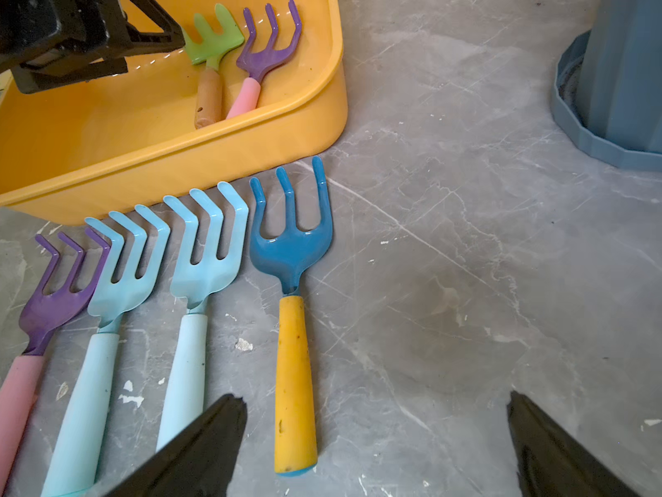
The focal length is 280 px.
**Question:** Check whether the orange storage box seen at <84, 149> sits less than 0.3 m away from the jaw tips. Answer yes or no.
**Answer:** no

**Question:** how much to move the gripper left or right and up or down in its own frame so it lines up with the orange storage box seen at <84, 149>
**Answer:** 0.341 m left; 0.039 m up

